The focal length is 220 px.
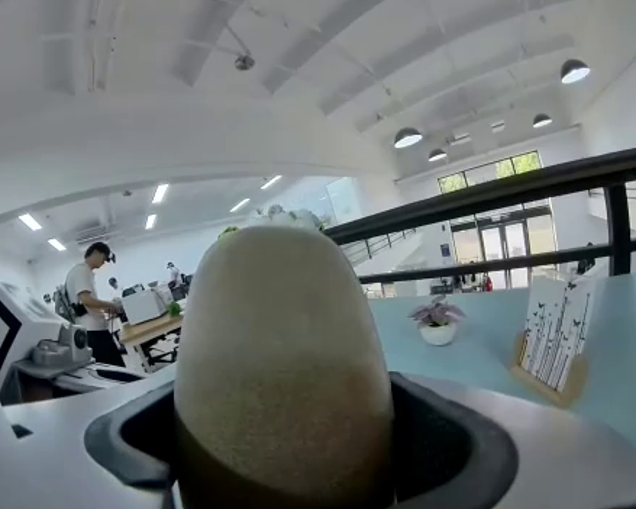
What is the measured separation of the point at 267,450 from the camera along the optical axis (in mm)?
65

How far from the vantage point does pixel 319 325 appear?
8.6 cm

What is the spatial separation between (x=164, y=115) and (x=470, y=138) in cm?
636.1

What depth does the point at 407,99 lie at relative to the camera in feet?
13.080

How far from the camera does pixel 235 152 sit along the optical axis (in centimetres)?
290.4

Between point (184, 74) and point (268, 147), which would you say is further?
point (268, 147)

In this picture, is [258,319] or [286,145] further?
[286,145]

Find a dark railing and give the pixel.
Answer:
(614, 187)

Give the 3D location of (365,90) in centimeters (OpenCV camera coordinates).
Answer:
(96.4, -311.3, 366.5)

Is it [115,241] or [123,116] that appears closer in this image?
[123,116]

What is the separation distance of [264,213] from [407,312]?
0.438m

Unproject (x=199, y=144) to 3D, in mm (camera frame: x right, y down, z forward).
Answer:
(-1546, -1495, 2514)

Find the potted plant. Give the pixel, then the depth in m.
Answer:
(436,321), 0.342 m

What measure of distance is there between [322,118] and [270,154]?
1705 mm

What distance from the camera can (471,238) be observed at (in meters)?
5.465

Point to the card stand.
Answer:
[549, 332]

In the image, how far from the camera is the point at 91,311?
1151 mm

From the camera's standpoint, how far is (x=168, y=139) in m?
2.214

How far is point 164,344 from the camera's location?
2.360 m

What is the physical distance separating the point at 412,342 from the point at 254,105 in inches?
155.77
